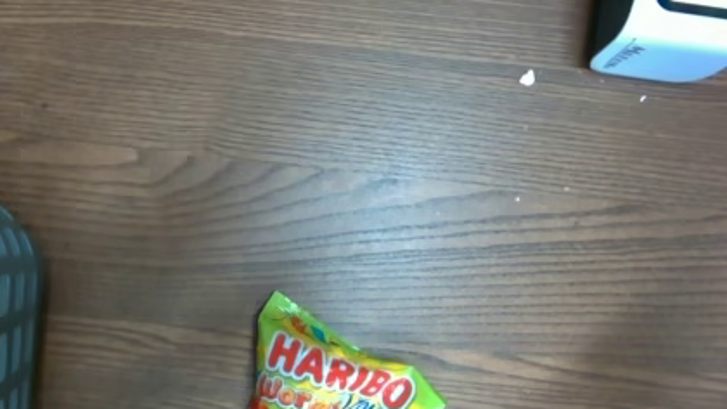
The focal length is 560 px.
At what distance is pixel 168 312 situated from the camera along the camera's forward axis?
1.270 feet

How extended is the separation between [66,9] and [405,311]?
328 mm

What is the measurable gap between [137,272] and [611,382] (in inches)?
14.14

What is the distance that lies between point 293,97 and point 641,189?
26.8 centimetres

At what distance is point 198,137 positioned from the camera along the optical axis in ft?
1.31

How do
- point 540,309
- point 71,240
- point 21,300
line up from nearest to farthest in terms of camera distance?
1. point 21,300
2. point 71,240
3. point 540,309

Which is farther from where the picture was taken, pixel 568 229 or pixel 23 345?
pixel 568 229

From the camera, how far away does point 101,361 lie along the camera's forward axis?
1.240 feet

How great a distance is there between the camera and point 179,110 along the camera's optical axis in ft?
1.30

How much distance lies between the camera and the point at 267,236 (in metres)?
0.40

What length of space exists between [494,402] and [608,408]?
0.286ft

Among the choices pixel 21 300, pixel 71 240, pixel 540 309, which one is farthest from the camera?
pixel 540 309

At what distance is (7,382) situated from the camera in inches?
11.51

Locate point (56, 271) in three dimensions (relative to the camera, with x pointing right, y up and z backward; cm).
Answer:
(-22.0, -4.7, -37.7)

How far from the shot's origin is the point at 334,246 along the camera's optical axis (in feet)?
1.34

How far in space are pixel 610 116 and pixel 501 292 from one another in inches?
6.06

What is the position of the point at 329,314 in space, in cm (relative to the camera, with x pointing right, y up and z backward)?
(-2.5, -8.0, -40.4)

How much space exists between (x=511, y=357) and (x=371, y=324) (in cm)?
10.7

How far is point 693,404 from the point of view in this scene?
44.0 cm

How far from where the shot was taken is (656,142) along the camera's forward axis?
1.470 ft

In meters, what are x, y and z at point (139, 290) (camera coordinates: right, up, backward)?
(-0.161, -0.061, -0.385)

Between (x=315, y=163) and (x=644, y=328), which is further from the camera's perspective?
(x=644, y=328)

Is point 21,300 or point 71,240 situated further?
point 71,240
